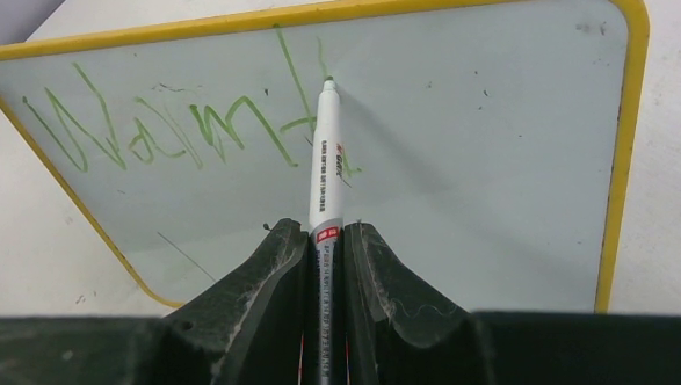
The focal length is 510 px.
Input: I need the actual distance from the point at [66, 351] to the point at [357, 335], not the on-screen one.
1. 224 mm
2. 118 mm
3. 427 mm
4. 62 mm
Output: 4. 62 mm
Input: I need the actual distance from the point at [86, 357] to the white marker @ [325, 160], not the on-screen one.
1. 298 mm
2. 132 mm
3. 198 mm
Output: 2. 132 mm
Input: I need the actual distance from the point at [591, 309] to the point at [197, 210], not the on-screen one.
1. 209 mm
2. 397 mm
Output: 1. 209 mm
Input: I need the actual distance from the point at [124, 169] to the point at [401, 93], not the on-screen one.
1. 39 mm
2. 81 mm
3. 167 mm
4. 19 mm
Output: 3. 167 mm
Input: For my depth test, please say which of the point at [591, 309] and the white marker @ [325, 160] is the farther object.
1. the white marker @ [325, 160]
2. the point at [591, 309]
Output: 2. the point at [591, 309]
